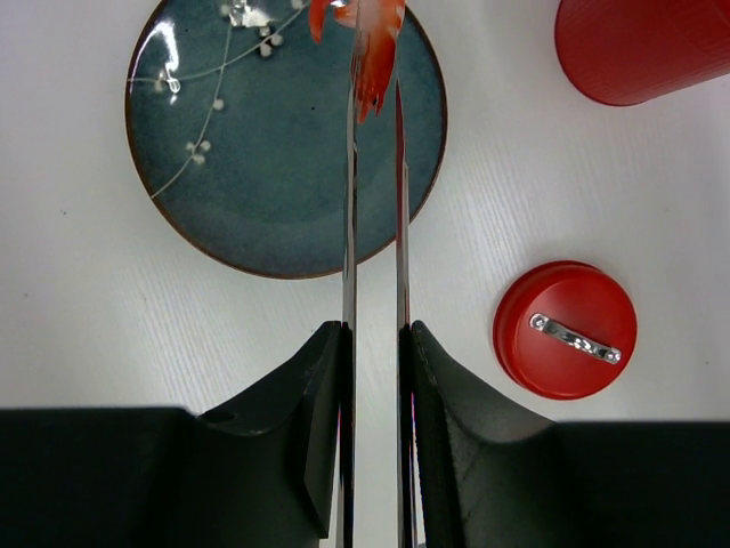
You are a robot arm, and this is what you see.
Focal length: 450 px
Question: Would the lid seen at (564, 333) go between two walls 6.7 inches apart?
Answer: yes

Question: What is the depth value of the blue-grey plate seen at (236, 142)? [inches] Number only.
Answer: 12.2

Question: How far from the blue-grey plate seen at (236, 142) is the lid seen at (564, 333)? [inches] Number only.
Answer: 10.6

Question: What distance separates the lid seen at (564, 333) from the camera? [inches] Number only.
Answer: 12.6

